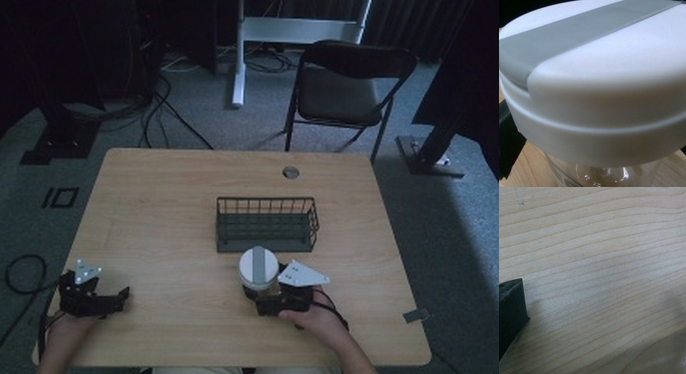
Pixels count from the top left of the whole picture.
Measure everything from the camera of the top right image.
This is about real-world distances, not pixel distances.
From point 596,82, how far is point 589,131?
0.047 feet

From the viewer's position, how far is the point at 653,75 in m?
0.04

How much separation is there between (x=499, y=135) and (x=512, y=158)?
1.5 centimetres

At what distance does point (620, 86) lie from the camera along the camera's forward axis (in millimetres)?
40

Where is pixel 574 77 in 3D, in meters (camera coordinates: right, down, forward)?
(-0.004, -0.004, 0.040)

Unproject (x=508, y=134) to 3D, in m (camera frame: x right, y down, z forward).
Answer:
(-0.035, 0.017, 0.068)

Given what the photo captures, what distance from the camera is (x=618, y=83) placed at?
1.57 inches

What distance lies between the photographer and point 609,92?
0.04m

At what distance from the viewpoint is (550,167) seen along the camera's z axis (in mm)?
137

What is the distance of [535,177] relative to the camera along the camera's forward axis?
0.436ft

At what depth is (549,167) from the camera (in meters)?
0.14

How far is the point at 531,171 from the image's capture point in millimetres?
136

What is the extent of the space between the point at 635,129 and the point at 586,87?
0.060 feet

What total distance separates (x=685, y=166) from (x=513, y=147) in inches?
5.16
